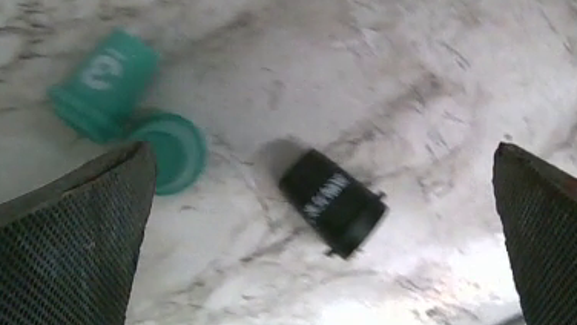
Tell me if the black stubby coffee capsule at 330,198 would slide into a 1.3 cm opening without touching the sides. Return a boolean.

false

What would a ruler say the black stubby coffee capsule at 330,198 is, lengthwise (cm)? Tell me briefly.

The longest side of the black stubby coffee capsule at 330,198 is approximately 4.3 cm.

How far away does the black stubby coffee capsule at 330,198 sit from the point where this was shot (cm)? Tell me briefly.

Looking through the camera, the black stubby coffee capsule at 330,198 is about 25.1 cm away.

